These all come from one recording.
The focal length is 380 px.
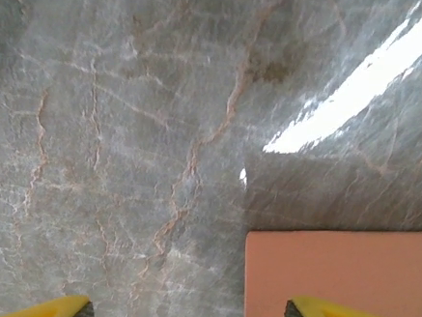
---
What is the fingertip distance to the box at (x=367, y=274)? Approx. 68 millimeters.
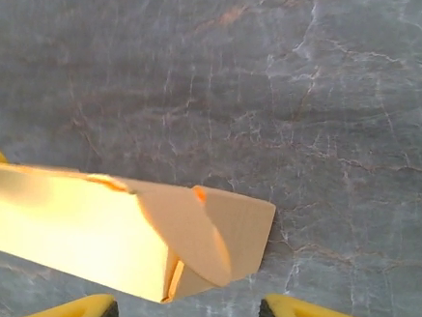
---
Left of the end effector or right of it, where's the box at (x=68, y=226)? Left.
